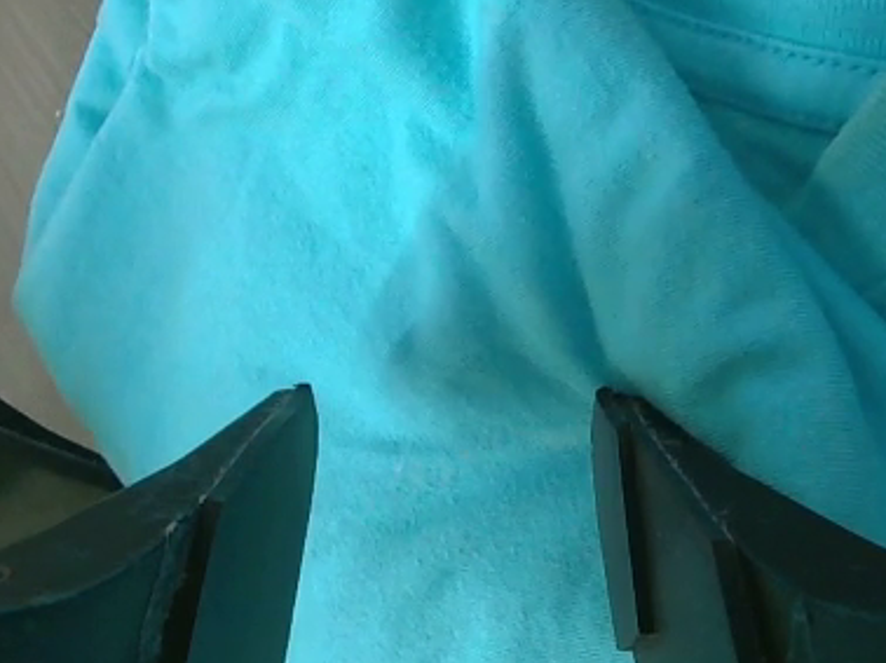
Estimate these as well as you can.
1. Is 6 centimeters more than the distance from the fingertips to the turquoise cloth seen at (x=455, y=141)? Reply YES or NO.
YES
